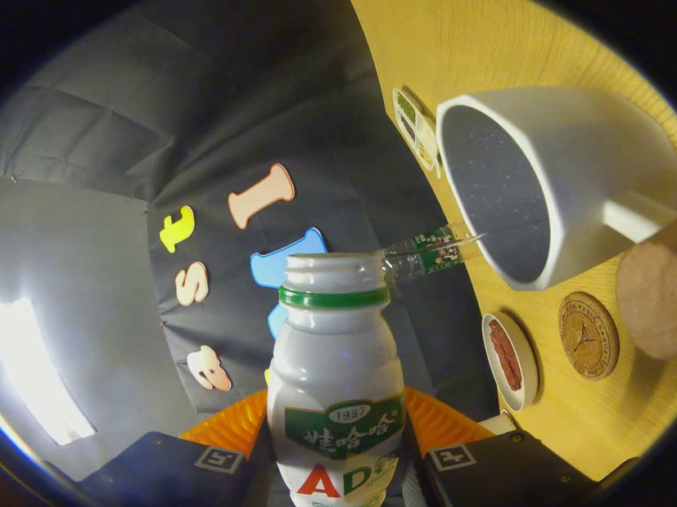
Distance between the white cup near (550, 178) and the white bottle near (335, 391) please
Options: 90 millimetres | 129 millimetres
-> 90 millimetres
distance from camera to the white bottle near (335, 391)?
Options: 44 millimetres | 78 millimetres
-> 78 millimetres
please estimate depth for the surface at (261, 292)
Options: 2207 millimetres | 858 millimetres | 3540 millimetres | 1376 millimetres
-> 858 millimetres
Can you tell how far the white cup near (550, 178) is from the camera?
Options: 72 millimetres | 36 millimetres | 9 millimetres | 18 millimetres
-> 36 millimetres
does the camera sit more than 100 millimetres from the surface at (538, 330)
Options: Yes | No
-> Yes
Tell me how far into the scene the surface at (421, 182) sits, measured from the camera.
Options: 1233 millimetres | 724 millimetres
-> 724 millimetres
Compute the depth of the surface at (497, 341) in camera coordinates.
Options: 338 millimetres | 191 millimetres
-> 338 millimetres
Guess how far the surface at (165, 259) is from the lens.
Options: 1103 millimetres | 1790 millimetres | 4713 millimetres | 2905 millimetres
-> 1103 millimetres
